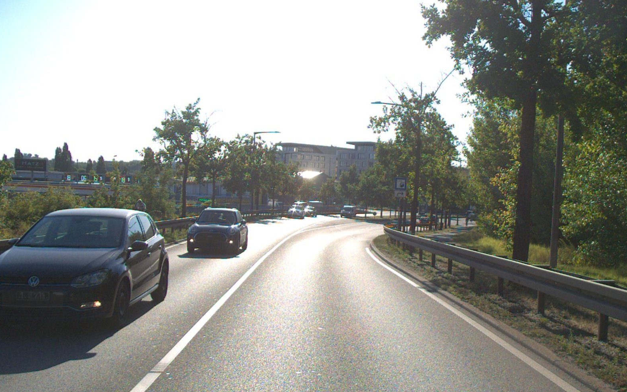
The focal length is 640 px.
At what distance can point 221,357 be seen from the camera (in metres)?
6.72

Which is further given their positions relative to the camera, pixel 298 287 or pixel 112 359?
pixel 298 287

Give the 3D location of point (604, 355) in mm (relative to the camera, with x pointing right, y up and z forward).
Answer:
(2976, -1550, 6448)

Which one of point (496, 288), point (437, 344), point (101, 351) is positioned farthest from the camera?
point (496, 288)

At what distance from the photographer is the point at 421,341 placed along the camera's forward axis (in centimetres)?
755

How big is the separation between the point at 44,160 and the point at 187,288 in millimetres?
62639

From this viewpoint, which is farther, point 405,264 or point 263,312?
point 405,264

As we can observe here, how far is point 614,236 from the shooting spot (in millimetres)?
19173

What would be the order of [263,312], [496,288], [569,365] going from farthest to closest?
[496,288] → [263,312] → [569,365]

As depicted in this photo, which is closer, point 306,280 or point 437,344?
point 437,344

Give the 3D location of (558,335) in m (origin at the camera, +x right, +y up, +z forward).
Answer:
(2.91, -1.57, 7.52)

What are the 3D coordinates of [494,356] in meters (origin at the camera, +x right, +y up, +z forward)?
(1.94, -1.63, 6.79)

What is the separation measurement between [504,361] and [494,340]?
106 centimetres

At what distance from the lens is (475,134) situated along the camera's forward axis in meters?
33.8

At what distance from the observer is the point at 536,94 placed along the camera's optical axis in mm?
12316

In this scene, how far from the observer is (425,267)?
16774mm

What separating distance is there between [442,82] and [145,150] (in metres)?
18.3

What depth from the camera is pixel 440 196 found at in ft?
230

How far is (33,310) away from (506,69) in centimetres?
866

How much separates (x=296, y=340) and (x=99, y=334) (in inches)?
94.2

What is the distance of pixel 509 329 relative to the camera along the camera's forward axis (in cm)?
812

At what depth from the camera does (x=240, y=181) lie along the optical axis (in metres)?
59.4

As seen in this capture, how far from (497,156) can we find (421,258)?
49.6ft
